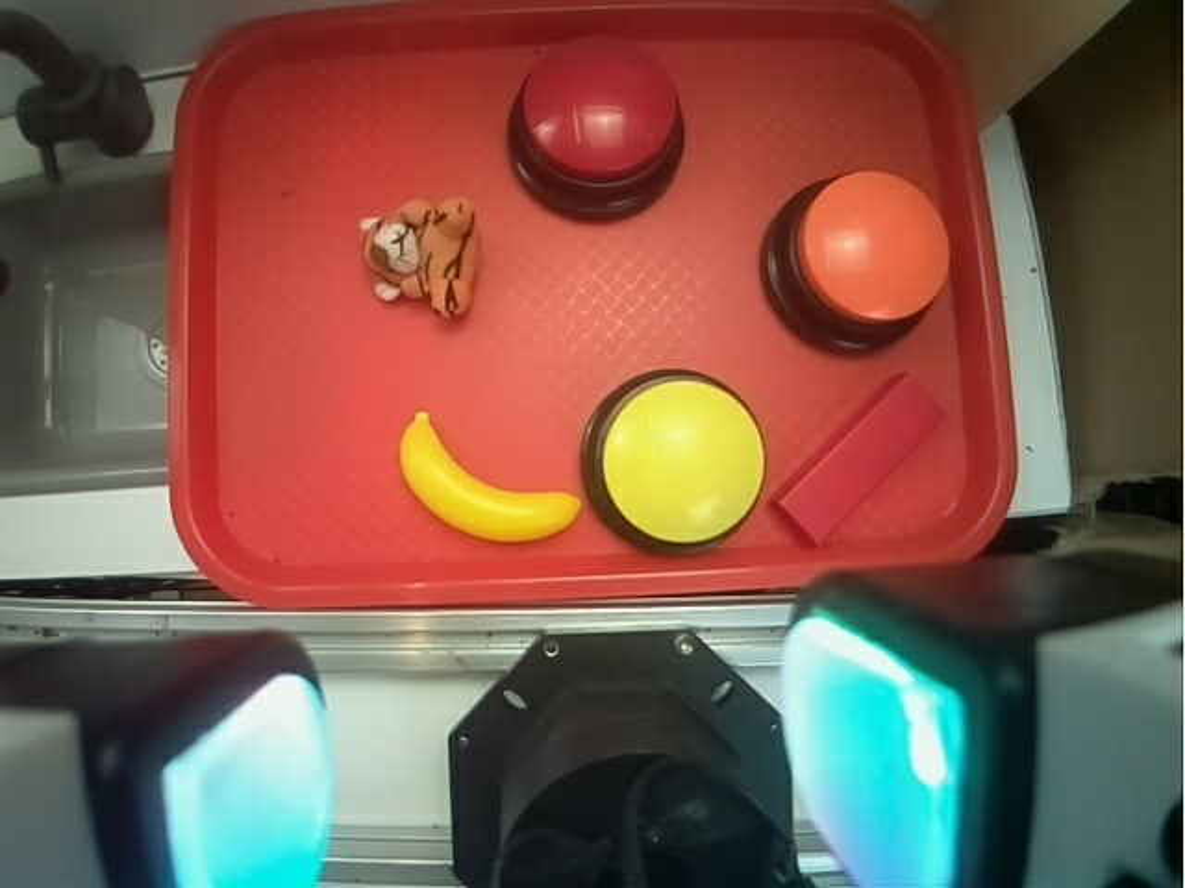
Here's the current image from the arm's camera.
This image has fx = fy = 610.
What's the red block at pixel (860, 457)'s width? 2.9 centimeters
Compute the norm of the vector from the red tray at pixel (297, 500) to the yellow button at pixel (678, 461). 17.9 centimeters
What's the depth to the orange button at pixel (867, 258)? 26.3 centimeters
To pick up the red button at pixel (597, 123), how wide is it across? 8.0 centimeters
